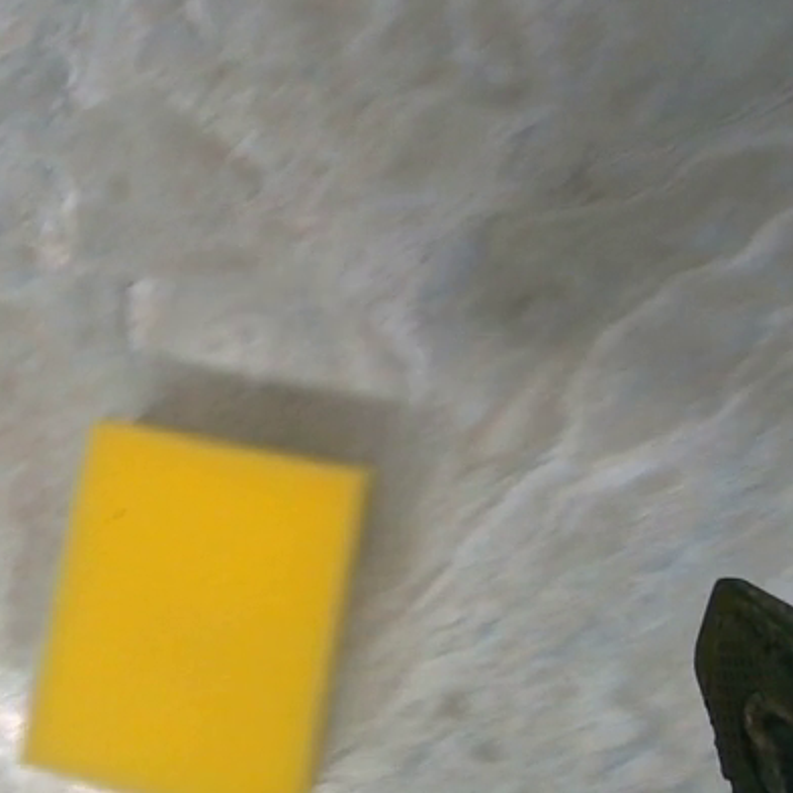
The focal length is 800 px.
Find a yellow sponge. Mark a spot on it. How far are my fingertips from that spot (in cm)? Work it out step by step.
Where the fingertips would meet: pixel (319, 626), depth ≈ 9.5 cm
Yellow sponge: pixel (181, 694), depth ≈ 18.3 cm
Forward = object depth - fingertip depth = 18.3 - 9.5 = 8.8 cm
Right of the fingertips ≈ -3.0 cm
Down from the fingertips ≈ 4.9 cm
Total distance = sqrt(forward^2 + right^2 + down^2) = sqrt(8.8^2 + (-3.0)^2 + 4.9^2) = 10.5 cm
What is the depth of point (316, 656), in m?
0.181
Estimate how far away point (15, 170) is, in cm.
24.3
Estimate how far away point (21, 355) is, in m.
0.235
